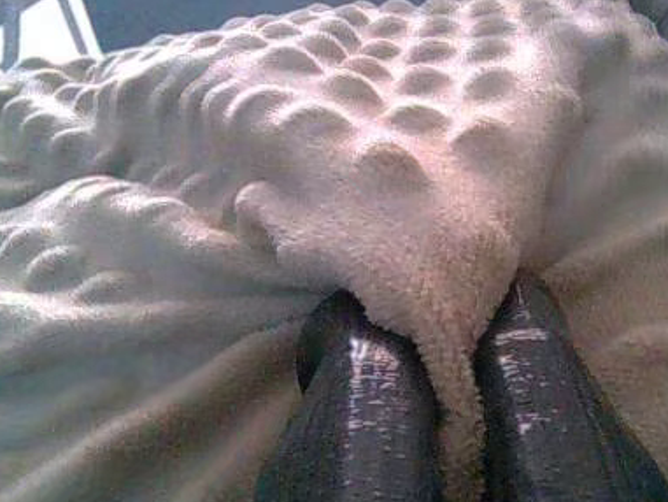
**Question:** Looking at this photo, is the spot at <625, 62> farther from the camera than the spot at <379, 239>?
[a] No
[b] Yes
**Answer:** [b] Yes

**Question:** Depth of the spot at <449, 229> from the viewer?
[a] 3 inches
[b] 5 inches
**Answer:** [a] 3 inches

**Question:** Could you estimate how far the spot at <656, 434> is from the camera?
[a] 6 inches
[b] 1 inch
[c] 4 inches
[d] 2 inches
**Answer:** [c] 4 inches

